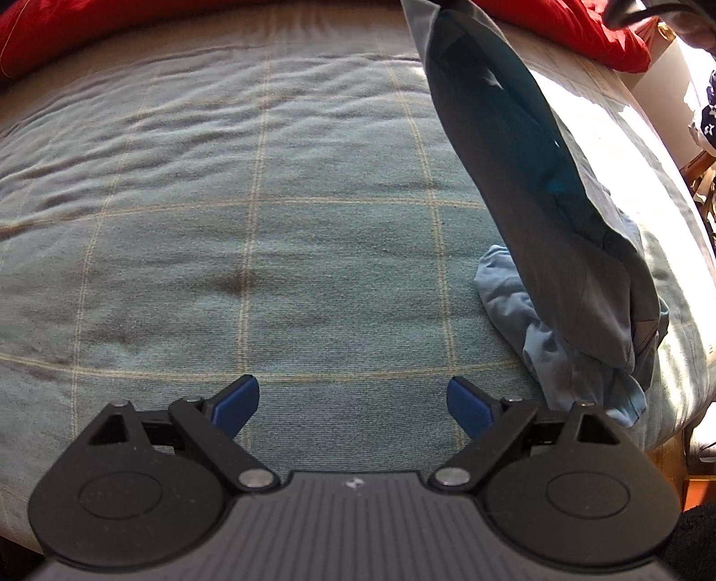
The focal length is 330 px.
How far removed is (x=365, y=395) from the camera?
0.761 ft

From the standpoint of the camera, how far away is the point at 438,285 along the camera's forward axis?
0.864ft

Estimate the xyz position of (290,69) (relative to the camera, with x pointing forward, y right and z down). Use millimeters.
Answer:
(331, -79, -288)

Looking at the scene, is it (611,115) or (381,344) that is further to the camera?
(611,115)

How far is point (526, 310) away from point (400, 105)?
258mm

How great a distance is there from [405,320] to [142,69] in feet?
1.599

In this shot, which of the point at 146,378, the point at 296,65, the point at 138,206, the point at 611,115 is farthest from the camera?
the point at 611,115

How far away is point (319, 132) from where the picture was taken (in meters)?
0.299

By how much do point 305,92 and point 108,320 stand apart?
12.08 inches

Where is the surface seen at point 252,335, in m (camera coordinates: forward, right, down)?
(0.235, -0.074, 0.023)

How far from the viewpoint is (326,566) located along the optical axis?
38 millimetres

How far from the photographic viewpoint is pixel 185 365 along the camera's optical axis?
0.220 metres

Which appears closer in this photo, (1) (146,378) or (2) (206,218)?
(1) (146,378)

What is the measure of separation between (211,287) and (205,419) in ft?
0.585

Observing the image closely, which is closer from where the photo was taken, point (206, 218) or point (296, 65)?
point (206, 218)

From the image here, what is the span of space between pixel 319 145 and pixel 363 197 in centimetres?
7.4

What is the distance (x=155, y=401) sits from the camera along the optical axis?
20.8cm

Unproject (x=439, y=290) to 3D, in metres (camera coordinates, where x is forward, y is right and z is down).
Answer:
(0.262, 0.067, -0.010)

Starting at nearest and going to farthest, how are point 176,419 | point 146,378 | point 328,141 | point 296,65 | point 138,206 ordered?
point 176,419, point 146,378, point 138,206, point 328,141, point 296,65

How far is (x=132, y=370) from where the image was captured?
21.2cm

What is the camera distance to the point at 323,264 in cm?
25.7

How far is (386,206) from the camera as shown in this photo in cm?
27.8

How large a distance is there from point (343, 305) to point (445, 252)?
0.322 ft
